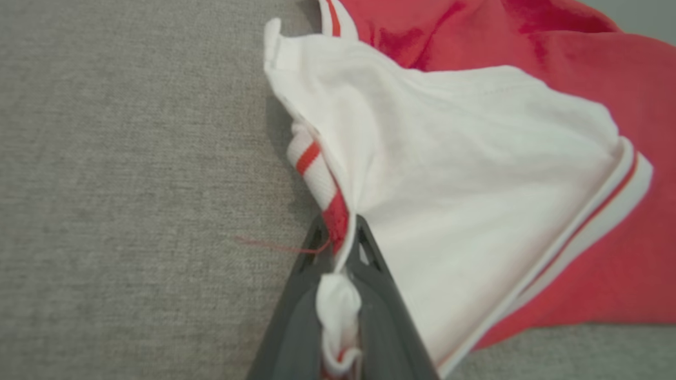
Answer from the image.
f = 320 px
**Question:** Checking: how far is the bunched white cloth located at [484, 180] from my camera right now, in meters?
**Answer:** I'd say 0.110 m.

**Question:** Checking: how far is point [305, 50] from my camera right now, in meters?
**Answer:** I'd say 0.118 m.

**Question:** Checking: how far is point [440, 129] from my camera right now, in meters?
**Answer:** I'd say 0.111 m.

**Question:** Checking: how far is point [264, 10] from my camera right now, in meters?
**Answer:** I'd say 0.179 m.

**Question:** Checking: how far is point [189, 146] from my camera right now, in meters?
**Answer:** I'd say 0.117 m.

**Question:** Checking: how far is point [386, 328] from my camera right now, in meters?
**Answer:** I'd say 0.063 m.

